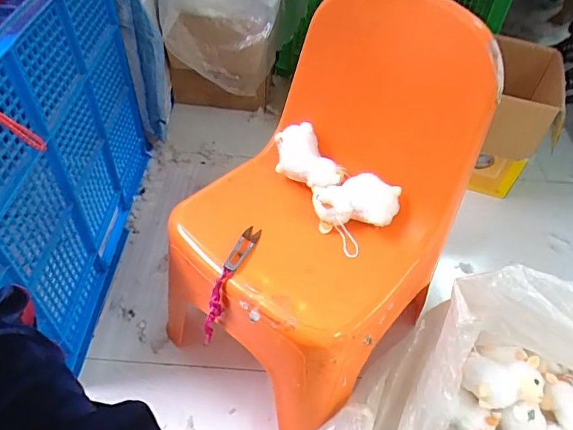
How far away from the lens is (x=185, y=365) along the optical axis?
82.7cm

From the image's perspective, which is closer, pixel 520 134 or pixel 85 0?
pixel 85 0

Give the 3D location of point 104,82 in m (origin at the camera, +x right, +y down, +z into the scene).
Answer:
(-0.349, -0.254, 0.850)

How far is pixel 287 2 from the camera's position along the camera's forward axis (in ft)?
3.709

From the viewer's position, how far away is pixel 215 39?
3.603 ft

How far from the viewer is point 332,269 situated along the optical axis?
0.614 metres

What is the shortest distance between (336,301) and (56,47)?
22.40 inches

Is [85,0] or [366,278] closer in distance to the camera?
[366,278]

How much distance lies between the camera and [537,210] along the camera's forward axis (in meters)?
1.158

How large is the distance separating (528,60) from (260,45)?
70.7 cm

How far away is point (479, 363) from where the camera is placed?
696 millimetres

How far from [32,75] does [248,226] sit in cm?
37.4

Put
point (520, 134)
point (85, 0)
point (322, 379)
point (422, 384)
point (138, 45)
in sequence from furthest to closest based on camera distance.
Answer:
1. point (520, 134)
2. point (138, 45)
3. point (85, 0)
4. point (422, 384)
5. point (322, 379)

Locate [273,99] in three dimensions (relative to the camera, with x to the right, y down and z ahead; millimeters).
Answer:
(-44, -376, 1445)

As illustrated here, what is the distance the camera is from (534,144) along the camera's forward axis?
1.040 m

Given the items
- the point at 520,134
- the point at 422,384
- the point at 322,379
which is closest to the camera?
the point at 322,379

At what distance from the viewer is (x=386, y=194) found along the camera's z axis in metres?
0.640

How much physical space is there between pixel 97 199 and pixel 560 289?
2.646 ft

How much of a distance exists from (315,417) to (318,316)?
0.202 m

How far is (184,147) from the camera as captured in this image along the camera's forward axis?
3.931ft

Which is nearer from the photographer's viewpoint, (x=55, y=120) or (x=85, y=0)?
(x=55, y=120)

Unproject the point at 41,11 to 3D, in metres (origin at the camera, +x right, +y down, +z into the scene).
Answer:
(-0.359, -0.297, 0.647)

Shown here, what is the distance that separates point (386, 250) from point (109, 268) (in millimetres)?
600
